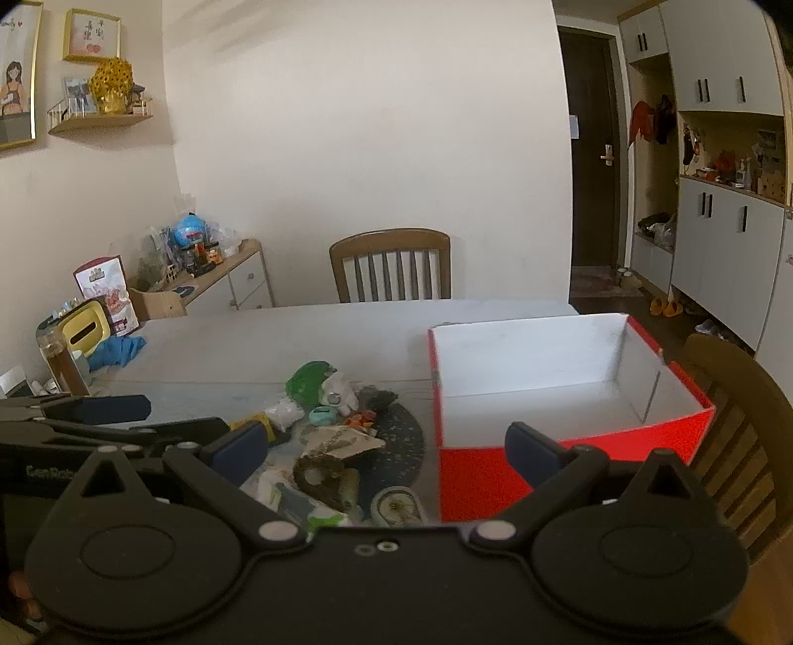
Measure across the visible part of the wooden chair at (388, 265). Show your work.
True size ≈ 43.1 cm
Edge pixels: (331, 267), (450, 263)
Size in the image = √((450 − 331)² + (267 − 263)²) = 119 px
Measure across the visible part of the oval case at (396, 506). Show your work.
True size ≈ 4.9 cm
Edge pixels: (370, 506), (421, 506)
Size in the image = 421 − 370 = 51 px
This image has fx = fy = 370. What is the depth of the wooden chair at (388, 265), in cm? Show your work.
Depth = focal length × true size ÷ size in the image = 370 × 43.1 ÷ 119 = 134.0 cm
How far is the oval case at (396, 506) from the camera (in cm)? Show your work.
Depth = focal length × true size ÷ size in the image = 370 × 4.9 ÷ 51 = 35.5 cm
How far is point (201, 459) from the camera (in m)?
0.081
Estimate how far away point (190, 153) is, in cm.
125.4
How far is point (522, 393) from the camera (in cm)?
46.9
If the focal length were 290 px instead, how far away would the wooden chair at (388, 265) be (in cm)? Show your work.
Depth = focal length × true size ÷ size in the image = 290 × 43.1 ÷ 119 = 105.0 cm
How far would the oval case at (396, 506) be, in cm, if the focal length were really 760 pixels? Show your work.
Depth = focal length × true size ÷ size in the image = 760 × 4.9 ÷ 51 = 73.0 cm
